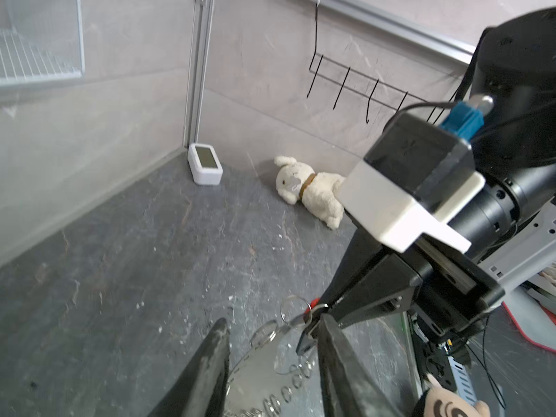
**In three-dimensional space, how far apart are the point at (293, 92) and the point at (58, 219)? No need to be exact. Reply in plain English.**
Somewhere around 61 centimetres.

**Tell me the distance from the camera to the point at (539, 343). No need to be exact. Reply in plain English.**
61 centimetres from the camera.

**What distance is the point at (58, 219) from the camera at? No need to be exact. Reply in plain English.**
About 45 centimetres.

